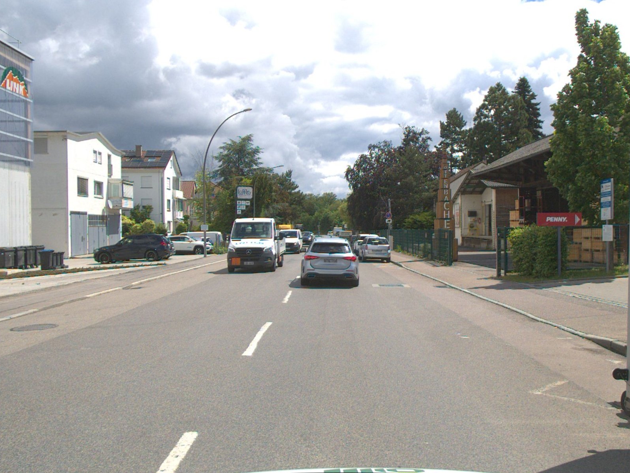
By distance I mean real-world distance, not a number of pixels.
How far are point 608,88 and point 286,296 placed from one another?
12684mm

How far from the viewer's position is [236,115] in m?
45.3

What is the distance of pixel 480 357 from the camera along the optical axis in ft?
27.0

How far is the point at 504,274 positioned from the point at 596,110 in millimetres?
6500

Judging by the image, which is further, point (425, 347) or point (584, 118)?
point (584, 118)

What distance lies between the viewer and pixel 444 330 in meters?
10.6

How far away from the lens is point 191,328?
10.8 meters

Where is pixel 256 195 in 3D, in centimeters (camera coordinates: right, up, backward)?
(-721, 477, -7863)

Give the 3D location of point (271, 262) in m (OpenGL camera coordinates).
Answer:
(-1.86, -1.06, -27.06)

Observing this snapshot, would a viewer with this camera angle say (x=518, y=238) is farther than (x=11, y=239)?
No

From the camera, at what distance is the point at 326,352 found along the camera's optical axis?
27.7ft

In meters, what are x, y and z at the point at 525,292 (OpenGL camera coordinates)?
(5.69, -1.45, -16.98)

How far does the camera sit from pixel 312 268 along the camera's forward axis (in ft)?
60.9

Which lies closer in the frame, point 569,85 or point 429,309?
point 429,309

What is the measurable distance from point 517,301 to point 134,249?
30.7 meters

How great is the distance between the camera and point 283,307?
13.8m

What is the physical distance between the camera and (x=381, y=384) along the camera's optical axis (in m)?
6.71

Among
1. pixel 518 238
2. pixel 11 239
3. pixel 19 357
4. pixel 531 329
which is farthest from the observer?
pixel 11 239

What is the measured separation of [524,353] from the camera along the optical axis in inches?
338

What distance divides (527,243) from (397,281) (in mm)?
4619

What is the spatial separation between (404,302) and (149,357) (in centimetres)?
803

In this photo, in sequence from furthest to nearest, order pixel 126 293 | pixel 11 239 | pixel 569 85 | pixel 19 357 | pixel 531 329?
pixel 11 239
pixel 569 85
pixel 126 293
pixel 531 329
pixel 19 357

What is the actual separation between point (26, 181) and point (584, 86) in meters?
33.8
